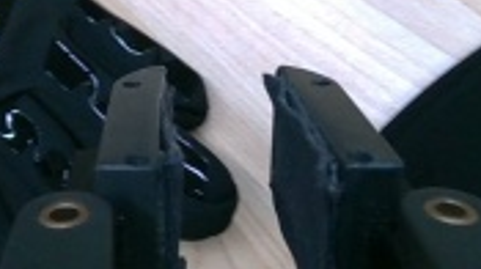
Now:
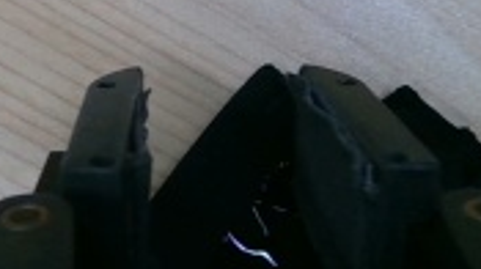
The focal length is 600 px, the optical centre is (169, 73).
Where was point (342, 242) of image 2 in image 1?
on the gripper
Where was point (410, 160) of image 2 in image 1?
on the gripper
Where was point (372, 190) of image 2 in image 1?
on the gripper
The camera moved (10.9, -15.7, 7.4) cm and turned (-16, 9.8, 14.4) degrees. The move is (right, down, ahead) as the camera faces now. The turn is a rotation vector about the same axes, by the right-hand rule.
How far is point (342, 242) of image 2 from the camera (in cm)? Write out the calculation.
In image 1: it moves with the camera, so can't triangulate
Estimated depth ~ 7.5 cm
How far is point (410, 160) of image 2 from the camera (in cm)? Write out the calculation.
In image 1: it moves with the camera, so can't triangulate
Estimated depth ~ 6.7 cm
